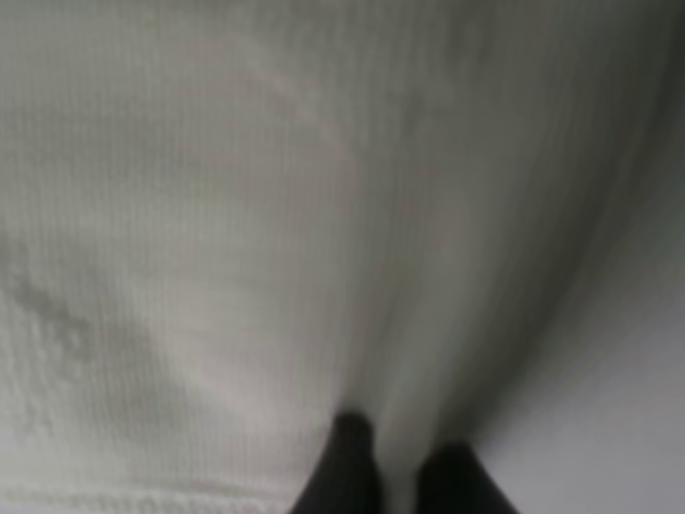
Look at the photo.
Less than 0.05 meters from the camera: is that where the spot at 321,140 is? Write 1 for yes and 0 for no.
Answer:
0
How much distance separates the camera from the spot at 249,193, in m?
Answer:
0.105 meters
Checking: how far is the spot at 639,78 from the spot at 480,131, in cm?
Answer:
1.9 centimeters
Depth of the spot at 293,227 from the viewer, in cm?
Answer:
10.7 centimeters
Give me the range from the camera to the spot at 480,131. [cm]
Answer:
9.9 centimeters
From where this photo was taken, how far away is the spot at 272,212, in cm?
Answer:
10.6 centimeters
